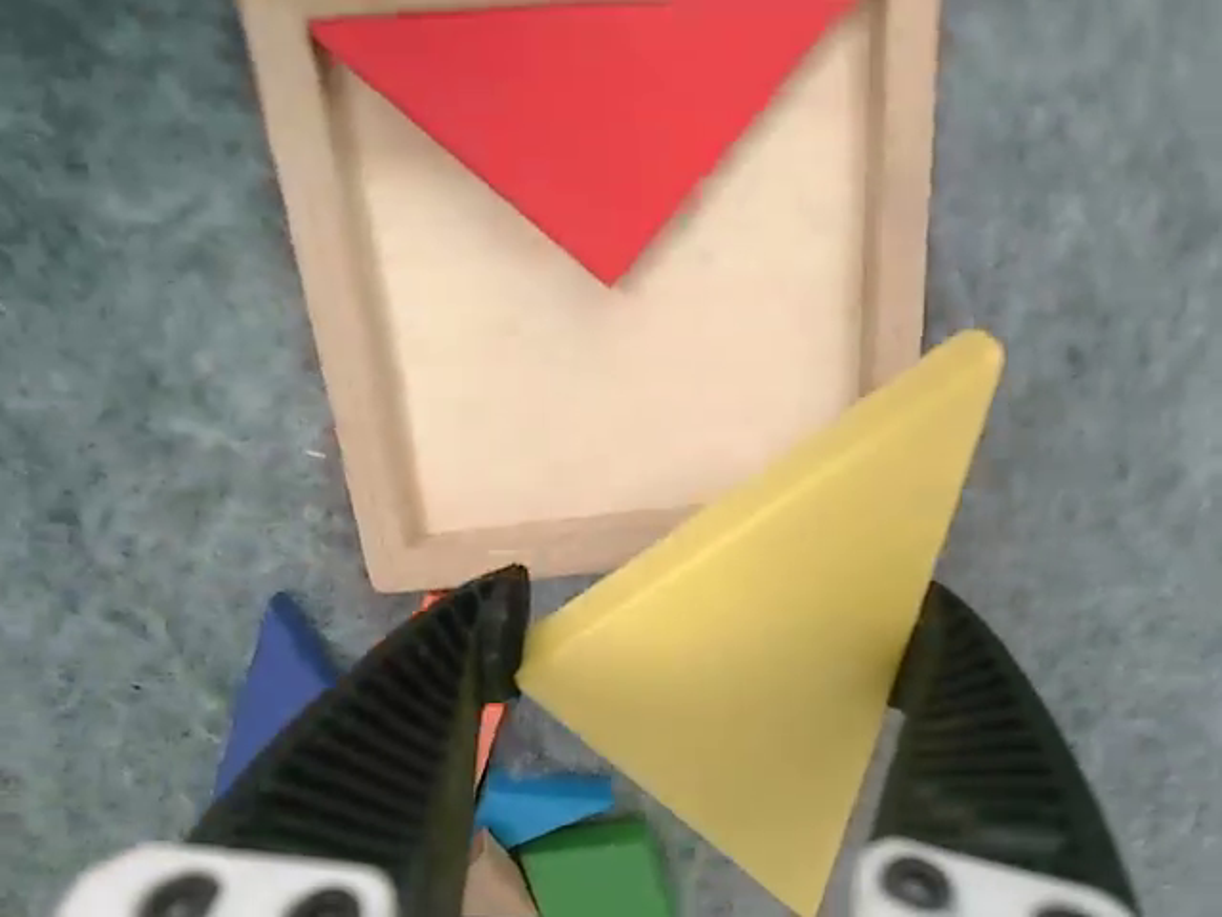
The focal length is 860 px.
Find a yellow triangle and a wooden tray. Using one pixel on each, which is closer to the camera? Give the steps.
Yellow triangle: pixel (728, 663), depth ≈ 11.5 cm
Wooden tray: pixel (537, 415), depth ≈ 18.7 cm
Comparison: 11.5 < 18.7
Answer: yellow triangle
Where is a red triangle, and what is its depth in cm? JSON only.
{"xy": [596, 109], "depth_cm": 15.7}
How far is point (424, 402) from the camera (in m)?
0.18
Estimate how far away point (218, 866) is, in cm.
7.3
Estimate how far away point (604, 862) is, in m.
0.23
